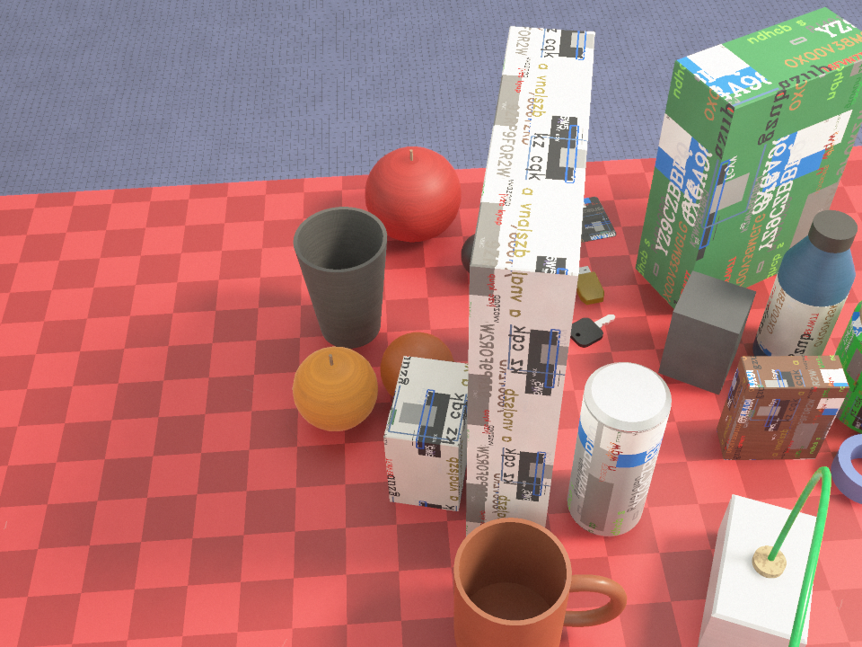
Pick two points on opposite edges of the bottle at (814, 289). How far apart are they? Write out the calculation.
Real size ≈ 5.0 cm
Edge pixels: (777, 276), (845, 301)
Size in the image = sqrt((845 - 777)^2 + (301 - 276)^2) = 72 px
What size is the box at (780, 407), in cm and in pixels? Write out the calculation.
Real size ≈ 7.8 cm
Edge pixels: (723, 408), (839, 407)
Size in the image = sqrt((839 - 723)^2 + (408 - 407)^2) = 116 px
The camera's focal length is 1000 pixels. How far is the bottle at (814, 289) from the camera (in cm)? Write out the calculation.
Depth = focal length * real size / size in the image = 1000 * 5.0 / 72 = 69.4 cm
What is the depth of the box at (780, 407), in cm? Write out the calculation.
Depth = focal length * real size / size in the image = 1000 * 7.8 / 116 = 67.2 cm
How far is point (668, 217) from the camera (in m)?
0.787
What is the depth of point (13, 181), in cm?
217.3
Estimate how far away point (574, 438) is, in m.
0.750
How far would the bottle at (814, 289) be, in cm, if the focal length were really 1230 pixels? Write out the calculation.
Depth = focal length * real size / size in the image = 1230 * 5.0 / 72 = 85.4 cm
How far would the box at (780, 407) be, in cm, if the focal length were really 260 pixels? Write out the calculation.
Depth = focal length * real size / size in the image = 260 * 7.8 / 116 = 17.5 cm
